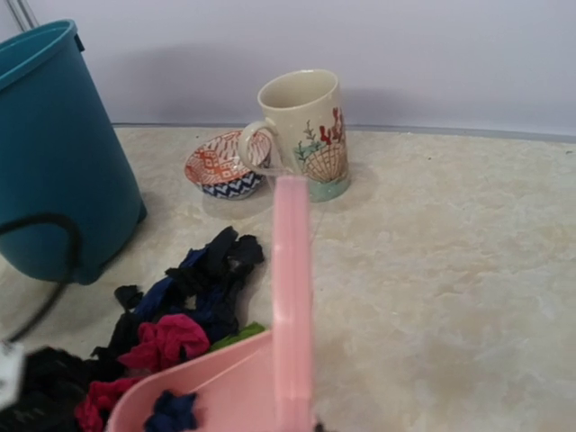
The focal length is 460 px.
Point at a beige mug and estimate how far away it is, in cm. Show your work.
Pixel: (312, 128)
Edges: (238, 143), (345, 132)
Size in pixels = √((345 − 238)² + (143 − 132)²) = 108 px
Physical size ≈ 12.2 cm
Distance from the camera = focal length × physical size ÷ size in pixels = 460 × 12.2 ÷ 108 = 52.0 cm
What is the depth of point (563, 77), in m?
0.510
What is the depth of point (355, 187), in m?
0.566
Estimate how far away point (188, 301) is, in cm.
49.2
